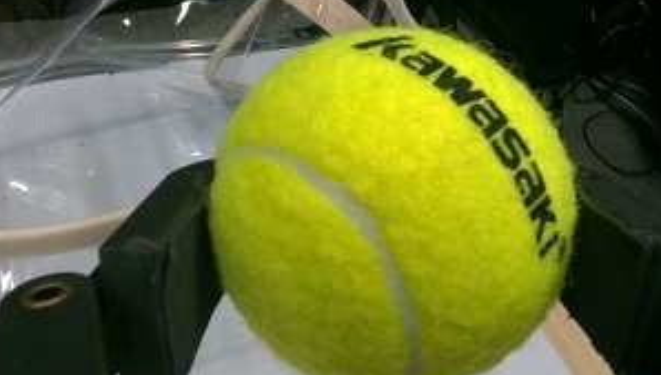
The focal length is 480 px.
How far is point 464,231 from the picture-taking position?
0.215 ft

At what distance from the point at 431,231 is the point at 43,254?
0.342 feet

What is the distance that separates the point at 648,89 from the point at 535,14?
1.959 ft

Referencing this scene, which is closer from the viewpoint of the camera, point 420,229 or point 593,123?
point 420,229

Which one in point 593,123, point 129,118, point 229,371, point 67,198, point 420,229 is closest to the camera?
point 420,229

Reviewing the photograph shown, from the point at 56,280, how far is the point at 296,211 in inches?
1.35

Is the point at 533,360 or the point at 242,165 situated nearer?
the point at 242,165

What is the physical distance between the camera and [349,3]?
1.102 ft

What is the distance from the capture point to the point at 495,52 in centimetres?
157.3

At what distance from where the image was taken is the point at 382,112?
0.222 feet

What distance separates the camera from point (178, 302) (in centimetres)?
7.3

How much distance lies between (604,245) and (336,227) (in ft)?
0.148

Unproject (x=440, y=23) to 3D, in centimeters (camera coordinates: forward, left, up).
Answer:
(144.7, -33.7, 50.4)

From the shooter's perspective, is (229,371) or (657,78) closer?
(229,371)

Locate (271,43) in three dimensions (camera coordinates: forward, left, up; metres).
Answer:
(0.471, 0.058, 0.143)

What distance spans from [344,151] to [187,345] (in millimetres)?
40

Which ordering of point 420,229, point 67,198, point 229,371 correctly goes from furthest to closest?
point 67,198 > point 229,371 > point 420,229

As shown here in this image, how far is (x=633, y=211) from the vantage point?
0.076 metres

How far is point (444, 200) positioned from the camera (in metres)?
0.065

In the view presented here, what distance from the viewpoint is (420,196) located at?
65 mm

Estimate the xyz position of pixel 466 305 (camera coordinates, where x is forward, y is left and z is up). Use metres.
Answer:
(0.068, -0.019, -0.016)

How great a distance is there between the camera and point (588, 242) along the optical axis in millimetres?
81

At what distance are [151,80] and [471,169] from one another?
0.410 metres
